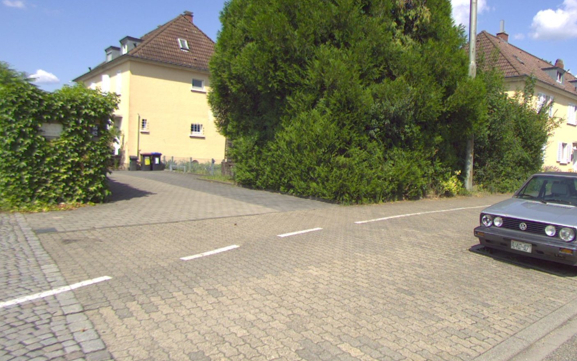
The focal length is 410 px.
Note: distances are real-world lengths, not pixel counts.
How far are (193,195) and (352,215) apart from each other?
16.9 feet

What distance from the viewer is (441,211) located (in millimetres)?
10550

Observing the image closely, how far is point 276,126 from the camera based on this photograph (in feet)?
42.6

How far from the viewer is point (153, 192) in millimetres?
12470

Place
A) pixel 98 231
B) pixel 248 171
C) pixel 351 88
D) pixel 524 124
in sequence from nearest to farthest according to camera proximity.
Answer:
pixel 98 231, pixel 351 88, pixel 248 171, pixel 524 124

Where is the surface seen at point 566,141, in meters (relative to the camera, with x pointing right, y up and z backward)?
(20.23, 2.69, -28.32)

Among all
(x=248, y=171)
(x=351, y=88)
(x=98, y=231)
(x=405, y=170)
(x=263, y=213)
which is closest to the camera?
(x=98, y=231)

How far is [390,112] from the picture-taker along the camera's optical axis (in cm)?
1151

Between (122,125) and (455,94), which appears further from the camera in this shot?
(122,125)

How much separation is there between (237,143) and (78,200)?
6.48 m

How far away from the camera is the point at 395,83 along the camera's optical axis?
1140 centimetres

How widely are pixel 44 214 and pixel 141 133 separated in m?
17.4

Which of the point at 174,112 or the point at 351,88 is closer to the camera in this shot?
the point at 351,88

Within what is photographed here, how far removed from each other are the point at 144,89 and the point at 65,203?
55.2 feet

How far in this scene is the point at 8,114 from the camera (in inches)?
349

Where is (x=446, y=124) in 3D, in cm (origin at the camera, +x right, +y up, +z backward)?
(533, 180, -1340)

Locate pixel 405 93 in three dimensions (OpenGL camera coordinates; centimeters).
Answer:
(339, 242, -1158)

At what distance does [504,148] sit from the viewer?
1679 cm

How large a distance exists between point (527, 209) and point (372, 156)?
20.1 feet

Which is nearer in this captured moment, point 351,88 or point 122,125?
point 351,88

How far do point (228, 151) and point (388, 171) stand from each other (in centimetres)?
668

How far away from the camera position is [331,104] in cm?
1153

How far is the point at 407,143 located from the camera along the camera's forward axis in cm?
1255
